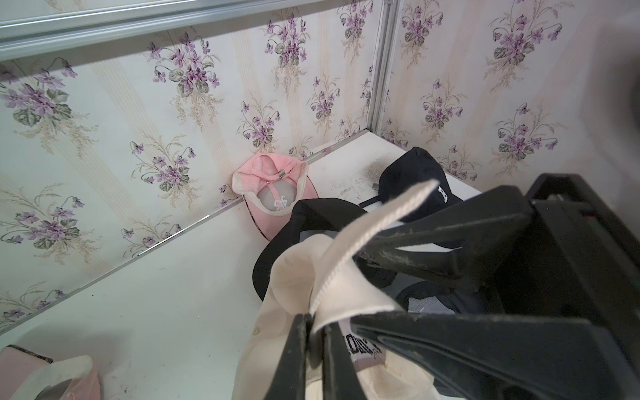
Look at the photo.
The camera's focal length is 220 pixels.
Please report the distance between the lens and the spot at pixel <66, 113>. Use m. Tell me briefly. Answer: 0.353 m or so.
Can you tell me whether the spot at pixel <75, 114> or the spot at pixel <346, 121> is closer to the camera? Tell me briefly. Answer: The spot at pixel <75, 114> is in front.
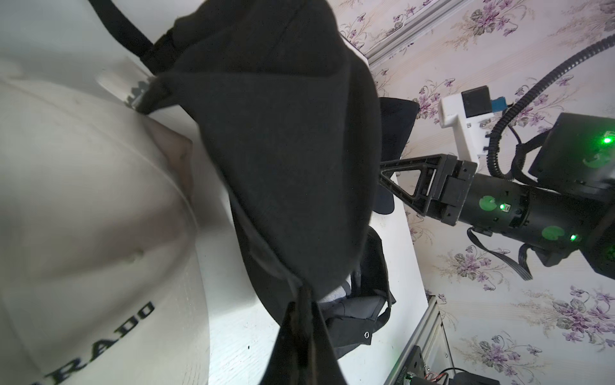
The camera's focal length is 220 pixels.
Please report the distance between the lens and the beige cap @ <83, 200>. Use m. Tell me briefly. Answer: 0.079 m or so.
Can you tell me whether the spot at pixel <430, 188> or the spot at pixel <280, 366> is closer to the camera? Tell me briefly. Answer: The spot at pixel <280, 366> is in front.
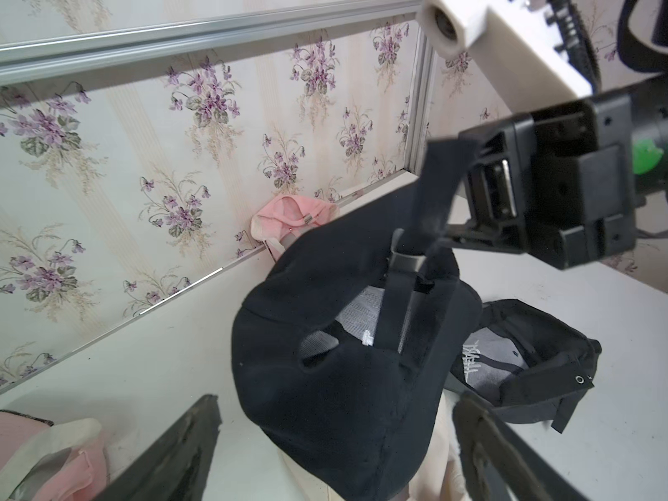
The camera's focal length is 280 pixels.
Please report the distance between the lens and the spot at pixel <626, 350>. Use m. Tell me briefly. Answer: 0.435 m or so.
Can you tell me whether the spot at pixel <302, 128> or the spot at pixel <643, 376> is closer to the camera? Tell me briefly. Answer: The spot at pixel <643, 376> is in front.
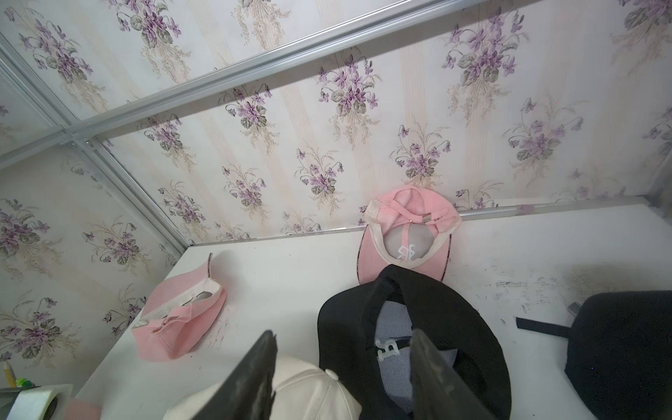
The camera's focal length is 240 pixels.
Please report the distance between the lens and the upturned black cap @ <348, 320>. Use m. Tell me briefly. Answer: 0.372 m or so.
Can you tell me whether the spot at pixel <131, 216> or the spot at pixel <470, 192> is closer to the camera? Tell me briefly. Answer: The spot at pixel <470, 192> is in front.
